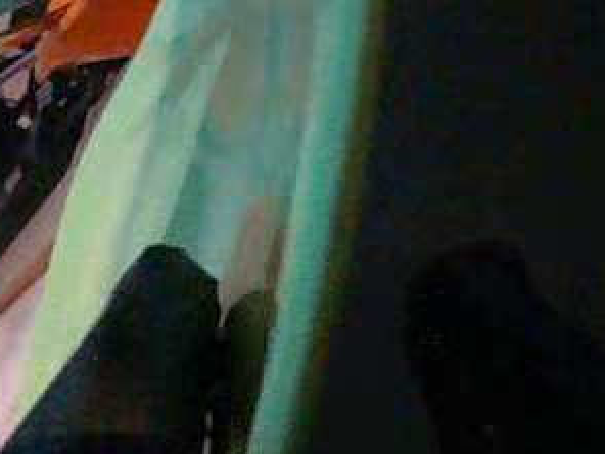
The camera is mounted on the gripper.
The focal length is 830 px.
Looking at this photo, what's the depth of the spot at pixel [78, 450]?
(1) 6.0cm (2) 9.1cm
(1) 6.0cm
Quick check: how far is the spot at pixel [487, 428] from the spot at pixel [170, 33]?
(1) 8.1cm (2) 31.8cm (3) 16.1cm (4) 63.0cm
(3) 16.1cm
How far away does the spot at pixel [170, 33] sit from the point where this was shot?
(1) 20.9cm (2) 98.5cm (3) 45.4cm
(1) 20.9cm
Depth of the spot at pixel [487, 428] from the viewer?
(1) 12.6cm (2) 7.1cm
(2) 7.1cm
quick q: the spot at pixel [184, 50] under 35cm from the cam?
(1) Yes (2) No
(1) Yes
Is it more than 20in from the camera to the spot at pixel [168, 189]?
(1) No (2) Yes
(1) No
